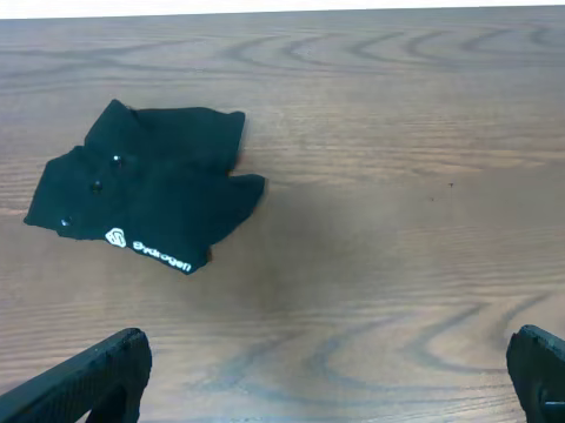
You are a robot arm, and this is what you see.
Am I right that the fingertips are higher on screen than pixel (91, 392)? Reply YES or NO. YES
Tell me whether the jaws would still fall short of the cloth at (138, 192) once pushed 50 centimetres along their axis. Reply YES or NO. NO
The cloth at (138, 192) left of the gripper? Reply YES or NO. YES
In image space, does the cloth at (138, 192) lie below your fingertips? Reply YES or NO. NO
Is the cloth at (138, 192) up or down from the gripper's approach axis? down
